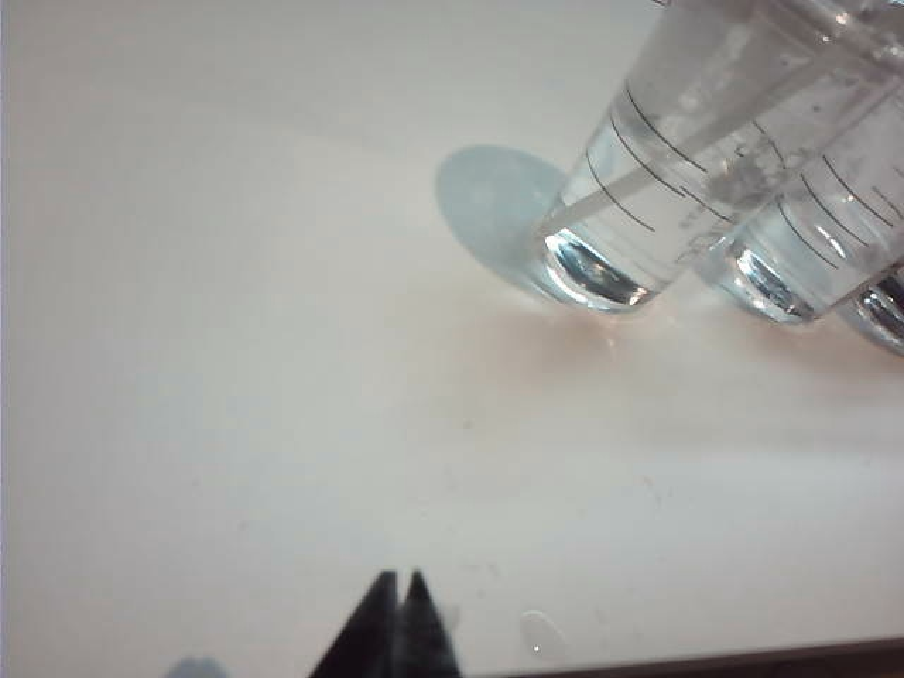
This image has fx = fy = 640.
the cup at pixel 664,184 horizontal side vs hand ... right
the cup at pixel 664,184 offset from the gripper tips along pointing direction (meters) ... 0.179
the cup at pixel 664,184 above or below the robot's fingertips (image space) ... above
